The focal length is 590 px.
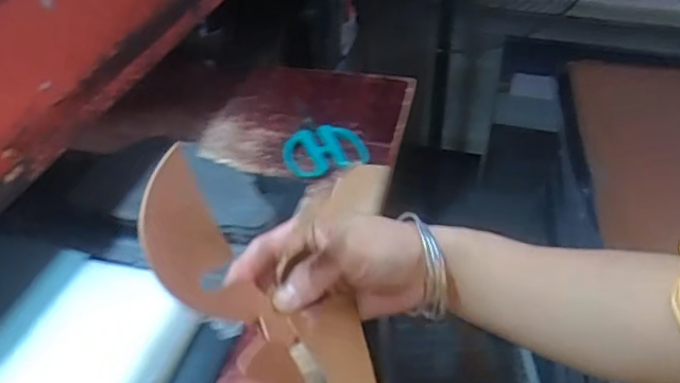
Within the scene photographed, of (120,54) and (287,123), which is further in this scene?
(287,123)

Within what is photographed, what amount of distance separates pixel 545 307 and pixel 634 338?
0.055 m

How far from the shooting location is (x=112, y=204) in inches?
21.86

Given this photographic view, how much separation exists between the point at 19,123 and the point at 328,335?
0.305 metres

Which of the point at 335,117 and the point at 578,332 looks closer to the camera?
the point at 578,332

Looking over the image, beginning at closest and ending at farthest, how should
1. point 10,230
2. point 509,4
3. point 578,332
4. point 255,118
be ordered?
point 578,332, point 10,230, point 255,118, point 509,4

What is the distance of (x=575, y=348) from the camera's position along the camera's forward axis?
0.352m

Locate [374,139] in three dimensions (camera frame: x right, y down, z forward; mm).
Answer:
(40, -60, 684)

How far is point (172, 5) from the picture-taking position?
68.4 centimetres

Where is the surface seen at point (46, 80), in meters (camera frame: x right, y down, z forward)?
(-0.237, -0.090, 0.498)

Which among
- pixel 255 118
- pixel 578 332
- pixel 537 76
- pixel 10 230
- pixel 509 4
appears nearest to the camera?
pixel 578 332

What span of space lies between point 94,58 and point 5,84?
0.108 metres

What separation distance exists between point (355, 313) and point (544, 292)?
116mm

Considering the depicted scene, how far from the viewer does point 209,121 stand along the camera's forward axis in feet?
2.402

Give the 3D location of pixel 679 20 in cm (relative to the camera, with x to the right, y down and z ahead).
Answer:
(94.3, -47.6, 160.1)

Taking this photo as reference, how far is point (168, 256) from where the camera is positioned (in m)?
0.267

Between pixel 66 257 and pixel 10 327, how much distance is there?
0.067 metres

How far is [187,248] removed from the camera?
277mm

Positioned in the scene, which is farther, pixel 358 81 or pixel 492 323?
pixel 358 81

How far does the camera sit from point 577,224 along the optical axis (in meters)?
1.950

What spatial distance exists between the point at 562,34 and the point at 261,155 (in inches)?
51.48

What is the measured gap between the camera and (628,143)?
166.3 centimetres

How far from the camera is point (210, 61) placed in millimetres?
912
